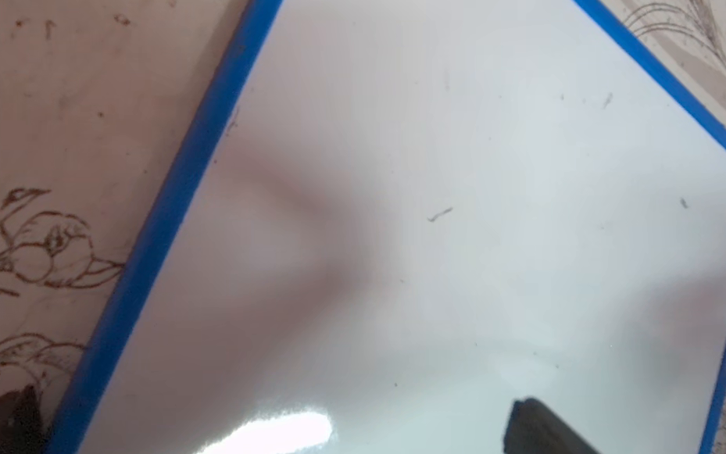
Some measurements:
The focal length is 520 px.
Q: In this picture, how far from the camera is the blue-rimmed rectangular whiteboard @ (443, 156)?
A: The blue-rimmed rectangular whiteboard @ (443, 156) appears at a camera distance of 13.9 centimeters.
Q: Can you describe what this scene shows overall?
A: A glossy whiteboard with a blue rim lies on a pale surface decorated with dark line drawings. The board is mostly blank apart from a few small dark marks, and it shows soft reflections and a bright patch of glare. Dark, blurry shapes poke in at the bottom of the view.
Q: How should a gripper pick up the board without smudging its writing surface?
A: Grip it by the rim at its edge.
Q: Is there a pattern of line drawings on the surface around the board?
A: Yes, dark line drawings.
